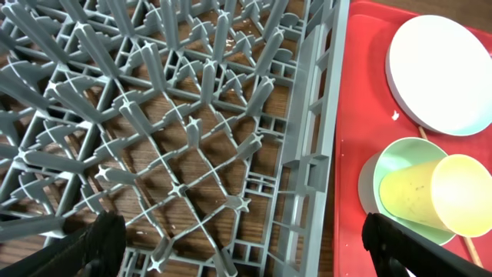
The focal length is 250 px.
**Pushing it toward the image centre, which direction does the red tray at pixel [367, 129] go: left or right?**
Left.

**Stitching this image onto the right end of a panorama, would the red tray at pixel [367, 129] sit nearer the stitch line than the far edge?**
No.

